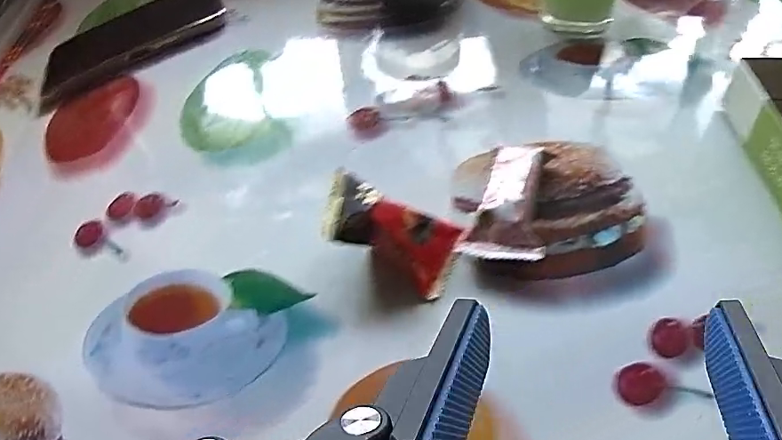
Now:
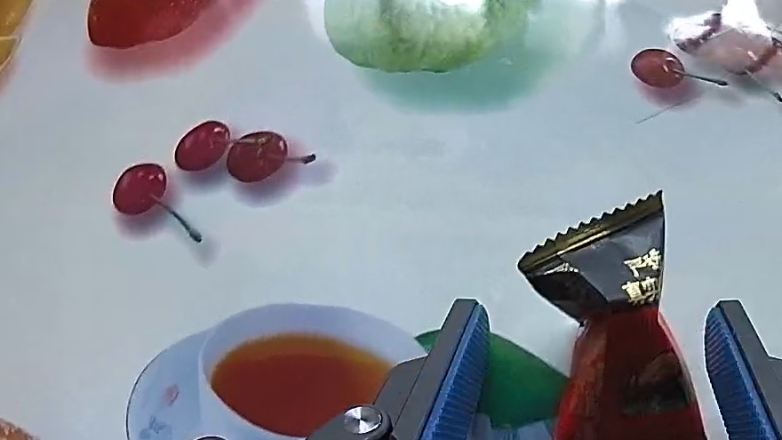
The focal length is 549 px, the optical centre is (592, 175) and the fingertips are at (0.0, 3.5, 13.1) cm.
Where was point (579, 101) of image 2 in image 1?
[313, 147]
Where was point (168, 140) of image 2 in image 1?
[102, 206]
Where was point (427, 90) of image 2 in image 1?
[234, 156]
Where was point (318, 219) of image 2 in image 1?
[180, 231]
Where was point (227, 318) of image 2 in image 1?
[135, 286]
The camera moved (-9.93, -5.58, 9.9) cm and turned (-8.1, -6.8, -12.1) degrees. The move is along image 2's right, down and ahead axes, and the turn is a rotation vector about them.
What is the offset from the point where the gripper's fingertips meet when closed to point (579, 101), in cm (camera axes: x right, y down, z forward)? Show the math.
Same point in image 1: (313, 147)
Lens distortion: too large to triangulate
Depth by eye ≈ 17.0 cm
Right of the camera = (x − centre x) × depth / focal length = (579 − 592) × 17.0 / 549 = -0.4 cm
Down from the camera = (y − centre y) × depth / focal length = (101 − 175) × 17.0 / 549 = -2.3 cm
From the fingertips = (right, down, depth) − fingertips = (-0.4, -2.3, 17.0) − (0.0, 3.5, 13.1) = (-0.4, -5.8, 3.9) cm
Between the fingers? no
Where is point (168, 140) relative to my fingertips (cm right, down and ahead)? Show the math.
Same point in image 1: (102, 206)
Lens distortion: too large to triangulate
Depth by eye ≈ 13.2 cm
Right of the camera ≈ -13.1 cm
Down from the camera ≈ -1.1 cm
From the fingertips = (right, down, depth) − fingertips = (-13.1, -1.1, 13.2) − (0.0, 3.5, 13.1) = (-13.1, -4.6, 0.1) cm
Between the fingers? no
